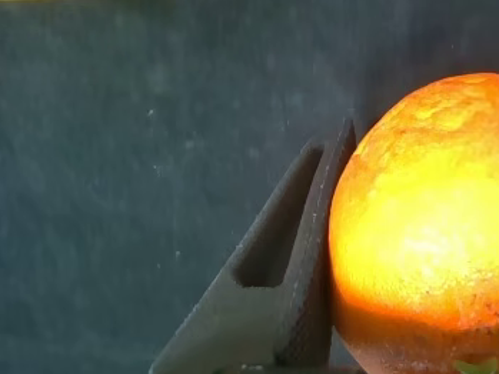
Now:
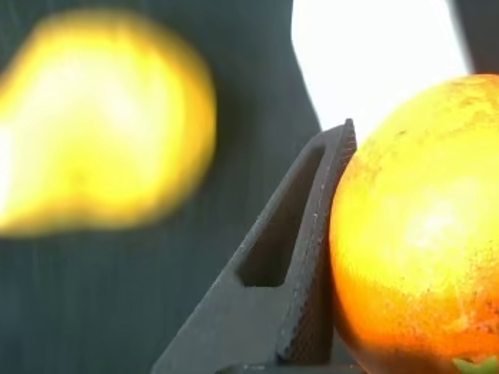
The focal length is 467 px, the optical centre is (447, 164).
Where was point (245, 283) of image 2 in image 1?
on the gripper
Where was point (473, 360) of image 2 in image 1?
moved
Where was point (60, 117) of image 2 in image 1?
out of view
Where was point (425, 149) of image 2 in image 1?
moved
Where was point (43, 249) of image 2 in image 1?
out of view
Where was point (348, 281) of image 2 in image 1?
moved
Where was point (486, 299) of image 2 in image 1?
moved
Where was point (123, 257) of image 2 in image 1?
[88, 98]
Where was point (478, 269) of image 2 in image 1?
moved
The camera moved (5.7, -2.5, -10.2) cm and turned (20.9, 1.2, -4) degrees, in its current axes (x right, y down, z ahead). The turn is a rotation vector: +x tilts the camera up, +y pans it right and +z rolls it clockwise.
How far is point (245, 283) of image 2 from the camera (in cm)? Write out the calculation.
In image 1: it moves with the camera, so can't triangulate
Estimated depth ≈ 8.8 cm
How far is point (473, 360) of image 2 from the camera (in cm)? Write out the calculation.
In image 1: it moved, so can't triangulate
Estimated depth ≈ 8.2 cm
